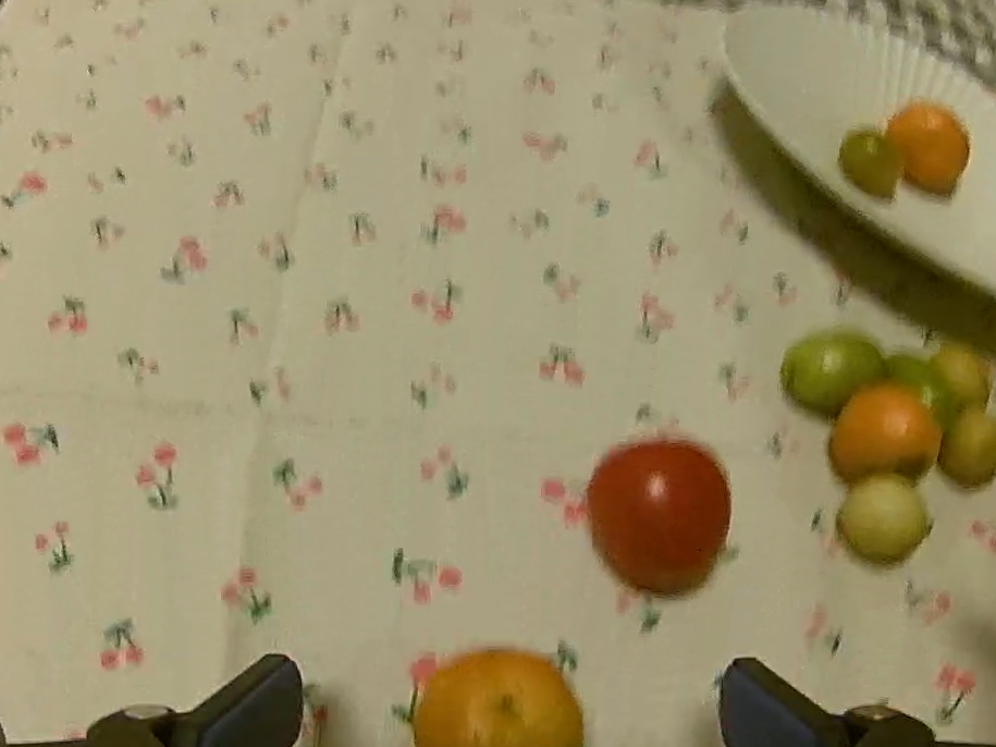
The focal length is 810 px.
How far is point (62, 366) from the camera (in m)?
0.21
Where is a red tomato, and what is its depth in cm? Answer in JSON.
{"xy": [658, 514], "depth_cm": 19.6}
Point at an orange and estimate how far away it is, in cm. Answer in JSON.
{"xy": [499, 730], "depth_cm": 15.2}
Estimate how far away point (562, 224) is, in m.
0.28
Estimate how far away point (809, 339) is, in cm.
24.9
